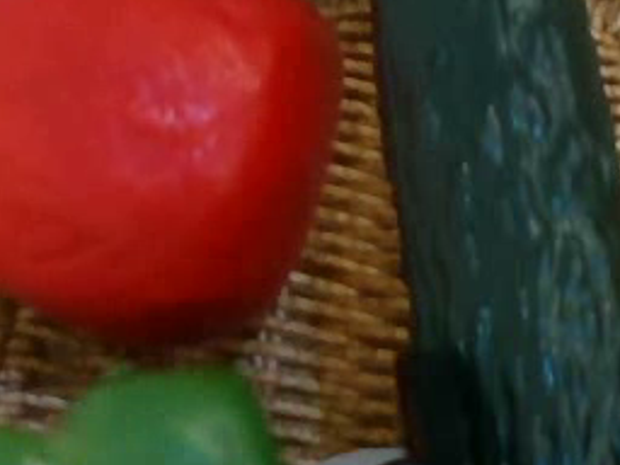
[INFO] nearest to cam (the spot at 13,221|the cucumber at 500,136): cucumber at 500,136
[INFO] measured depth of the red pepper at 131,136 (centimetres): 23.1
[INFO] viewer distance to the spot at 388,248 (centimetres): 29.3
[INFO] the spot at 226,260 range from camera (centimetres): 24.1
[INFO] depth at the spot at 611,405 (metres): 0.168
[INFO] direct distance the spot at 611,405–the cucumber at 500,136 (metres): 0.034
